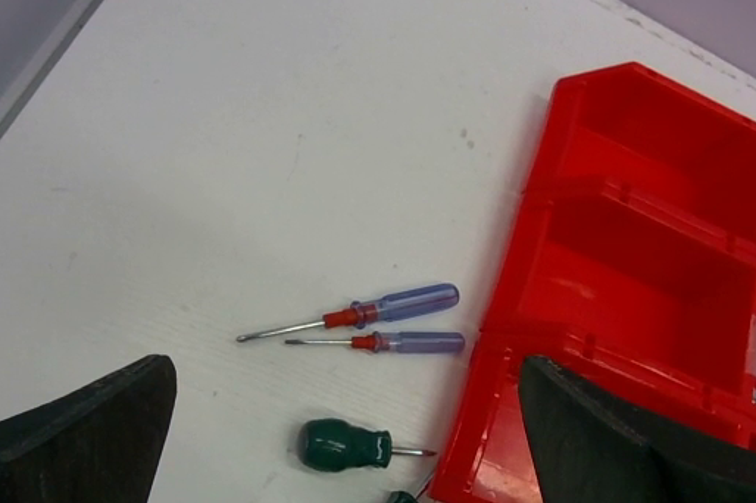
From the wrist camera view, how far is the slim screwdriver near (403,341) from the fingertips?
about 25.5 centimetres
